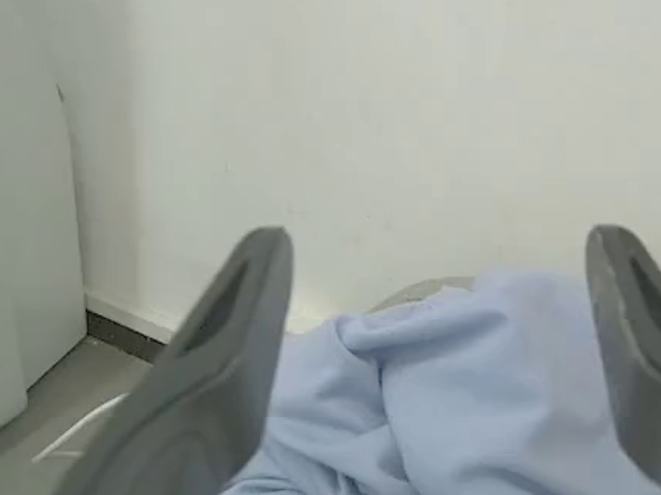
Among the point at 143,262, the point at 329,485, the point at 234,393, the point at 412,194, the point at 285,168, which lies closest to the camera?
the point at 234,393

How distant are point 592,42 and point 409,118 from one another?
7.47 inches

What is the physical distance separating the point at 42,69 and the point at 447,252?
0.466 m

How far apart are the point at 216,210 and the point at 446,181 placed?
29.8 cm

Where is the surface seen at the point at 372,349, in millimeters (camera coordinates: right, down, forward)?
(17, 41, 317)

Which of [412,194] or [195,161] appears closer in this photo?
[412,194]

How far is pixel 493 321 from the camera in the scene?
0.294 metres

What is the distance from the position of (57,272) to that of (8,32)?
318 millimetres

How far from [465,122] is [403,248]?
16.0 cm

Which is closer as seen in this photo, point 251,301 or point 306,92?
point 251,301

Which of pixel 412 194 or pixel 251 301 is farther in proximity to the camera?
pixel 412 194

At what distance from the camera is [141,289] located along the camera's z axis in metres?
1.021

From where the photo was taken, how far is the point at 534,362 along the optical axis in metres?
0.286

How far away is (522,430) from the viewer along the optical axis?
275mm

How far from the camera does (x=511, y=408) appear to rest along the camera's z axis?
0.281 metres

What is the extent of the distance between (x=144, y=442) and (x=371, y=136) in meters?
0.659

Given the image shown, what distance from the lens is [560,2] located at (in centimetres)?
56.1

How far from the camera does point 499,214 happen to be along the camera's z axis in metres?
0.681

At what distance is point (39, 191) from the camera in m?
0.890

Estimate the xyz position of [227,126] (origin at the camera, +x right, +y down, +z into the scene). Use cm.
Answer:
(-10.9, -12.8, 81.3)

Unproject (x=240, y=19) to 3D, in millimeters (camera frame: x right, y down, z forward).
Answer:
(-90, -223, 740)

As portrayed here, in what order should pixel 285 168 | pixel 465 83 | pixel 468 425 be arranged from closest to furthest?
pixel 468 425
pixel 465 83
pixel 285 168

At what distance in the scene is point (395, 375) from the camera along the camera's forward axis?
316mm
